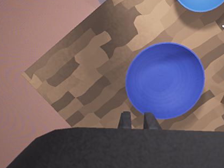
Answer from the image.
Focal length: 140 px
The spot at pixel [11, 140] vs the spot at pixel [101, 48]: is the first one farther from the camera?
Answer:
yes
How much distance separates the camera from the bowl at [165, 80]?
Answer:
approximately 385 millimetres
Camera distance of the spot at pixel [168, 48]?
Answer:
approximately 338 millimetres
